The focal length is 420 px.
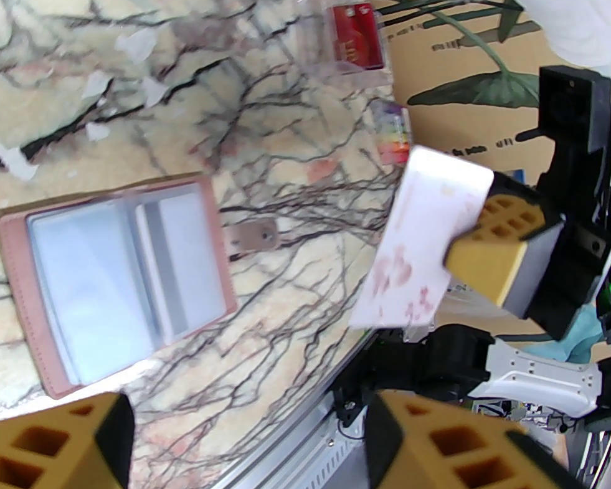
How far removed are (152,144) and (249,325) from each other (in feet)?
0.524

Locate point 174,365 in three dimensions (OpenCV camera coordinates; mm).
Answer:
(-86, 83, 261)

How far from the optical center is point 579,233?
0.199 meters

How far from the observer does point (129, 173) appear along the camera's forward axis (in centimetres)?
23.8

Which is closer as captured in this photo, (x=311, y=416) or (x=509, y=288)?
(x=509, y=288)

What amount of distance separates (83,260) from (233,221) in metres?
0.136

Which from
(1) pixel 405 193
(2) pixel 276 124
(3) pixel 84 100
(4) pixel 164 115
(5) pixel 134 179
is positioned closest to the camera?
(1) pixel 405 193

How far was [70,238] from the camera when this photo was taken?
19.2cm

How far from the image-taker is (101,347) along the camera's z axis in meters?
0.208

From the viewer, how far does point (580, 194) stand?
0.200 meters

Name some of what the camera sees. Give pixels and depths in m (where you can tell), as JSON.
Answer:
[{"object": "clear plastic box", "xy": [318, 63]}, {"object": "red credit card", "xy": [355, 42], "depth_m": 0.434}]

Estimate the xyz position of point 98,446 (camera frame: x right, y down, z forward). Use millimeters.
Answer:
(-39, 42, 67)

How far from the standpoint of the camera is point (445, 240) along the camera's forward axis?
0.186 m

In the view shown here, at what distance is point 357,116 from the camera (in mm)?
528

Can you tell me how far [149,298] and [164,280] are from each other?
0.051ft

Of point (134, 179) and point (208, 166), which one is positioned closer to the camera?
point (134, 179)

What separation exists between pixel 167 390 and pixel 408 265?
0.177 m

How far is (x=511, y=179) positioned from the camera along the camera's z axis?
0.789ft
